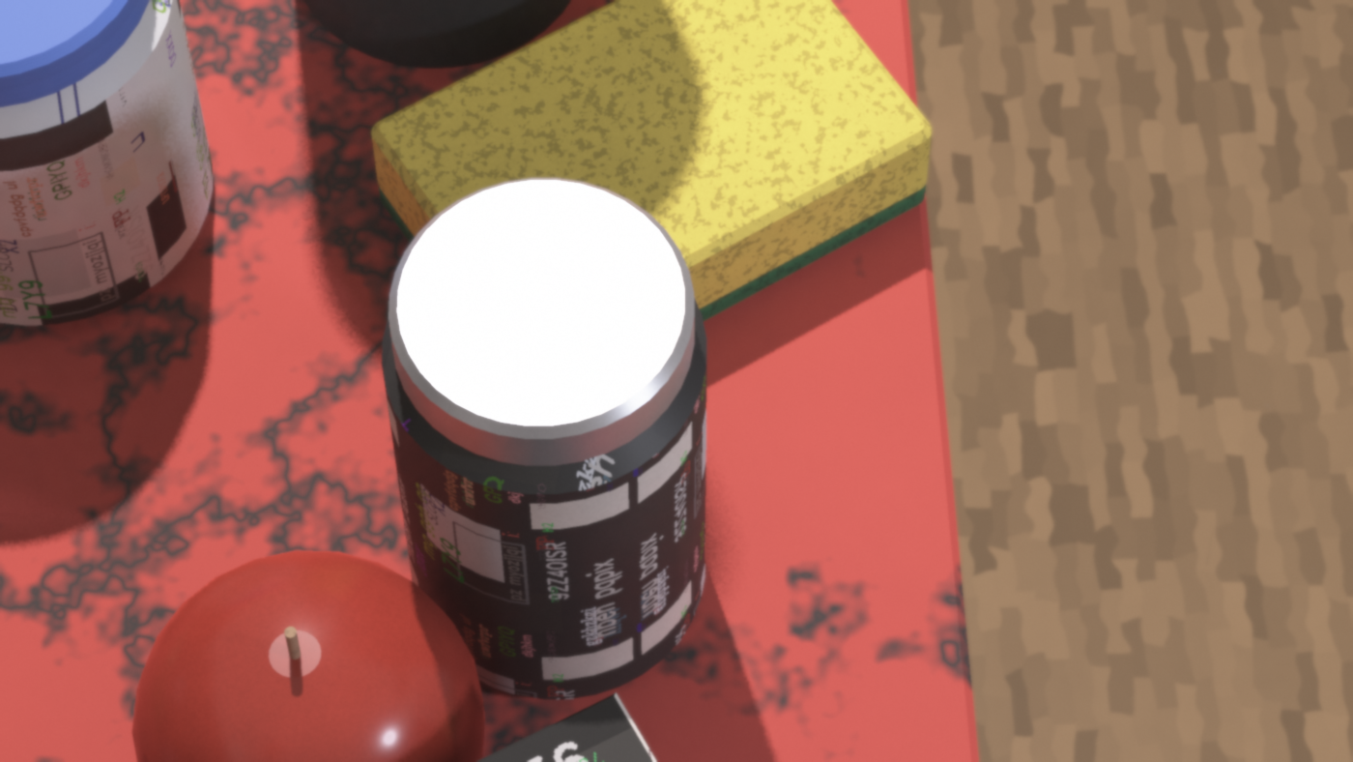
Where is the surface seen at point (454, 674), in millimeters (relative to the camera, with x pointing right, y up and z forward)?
(-47, -62, 776)

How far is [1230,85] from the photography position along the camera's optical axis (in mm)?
1912

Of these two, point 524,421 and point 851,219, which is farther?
point 851,219

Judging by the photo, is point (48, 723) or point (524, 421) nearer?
point (524, 421)

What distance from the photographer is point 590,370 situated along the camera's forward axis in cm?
73.4

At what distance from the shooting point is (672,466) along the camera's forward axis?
29.88 inches

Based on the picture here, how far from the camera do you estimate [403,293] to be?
74.3 centimetres

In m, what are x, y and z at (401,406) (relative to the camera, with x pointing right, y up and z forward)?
(-0.056, -0.005, 0.751)

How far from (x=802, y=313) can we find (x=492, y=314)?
0.159 m

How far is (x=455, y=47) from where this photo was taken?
914 millimetres

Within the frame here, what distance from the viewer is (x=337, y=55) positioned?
0.923 meters

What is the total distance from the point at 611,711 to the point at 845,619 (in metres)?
0.104

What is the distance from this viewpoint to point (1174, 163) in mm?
1887

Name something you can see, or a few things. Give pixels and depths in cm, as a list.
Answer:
- sponge (681, 132): 87.3 cm

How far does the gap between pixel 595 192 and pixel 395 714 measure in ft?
0.380

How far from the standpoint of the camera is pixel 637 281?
74.4cm

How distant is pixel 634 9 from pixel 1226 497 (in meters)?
0.951

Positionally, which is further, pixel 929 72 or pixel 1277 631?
pixel 929 72
